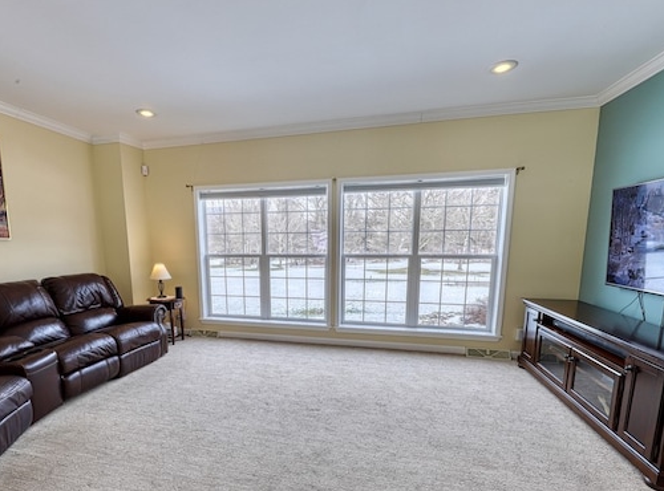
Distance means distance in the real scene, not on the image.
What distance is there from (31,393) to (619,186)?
15.7 feet

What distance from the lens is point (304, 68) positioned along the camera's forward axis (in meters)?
2.39

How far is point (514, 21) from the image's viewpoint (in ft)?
6.52

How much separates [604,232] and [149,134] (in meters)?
4.88

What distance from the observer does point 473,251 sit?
344 cm

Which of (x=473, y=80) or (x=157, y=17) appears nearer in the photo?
(x=157, y=17)

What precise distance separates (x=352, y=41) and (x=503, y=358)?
10.8ft

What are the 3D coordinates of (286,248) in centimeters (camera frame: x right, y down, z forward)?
(-61, 7, 381)

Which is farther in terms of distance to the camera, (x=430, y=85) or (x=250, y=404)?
(x=430, y=85)

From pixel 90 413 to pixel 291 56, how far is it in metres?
3.02

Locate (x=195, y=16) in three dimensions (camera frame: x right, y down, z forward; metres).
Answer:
(-0.80, -1.29, 1.79)

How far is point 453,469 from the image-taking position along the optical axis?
5.62 feet

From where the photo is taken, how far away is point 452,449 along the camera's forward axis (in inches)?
74.1

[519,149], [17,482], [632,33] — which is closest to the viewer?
[17,482]

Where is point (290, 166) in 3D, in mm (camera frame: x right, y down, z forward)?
(-527, -905, 3634)

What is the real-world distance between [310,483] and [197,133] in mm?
3759

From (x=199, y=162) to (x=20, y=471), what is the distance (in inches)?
129

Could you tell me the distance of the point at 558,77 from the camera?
2.70 m

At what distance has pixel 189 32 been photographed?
6.27 feet

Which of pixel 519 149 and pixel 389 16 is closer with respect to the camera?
pixel 389 16

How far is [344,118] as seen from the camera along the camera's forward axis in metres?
3.45

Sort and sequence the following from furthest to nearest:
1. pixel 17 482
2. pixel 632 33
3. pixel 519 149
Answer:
pixel 519 149 > pixel 632 33 > pixel 17 482

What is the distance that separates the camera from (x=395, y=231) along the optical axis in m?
3.55
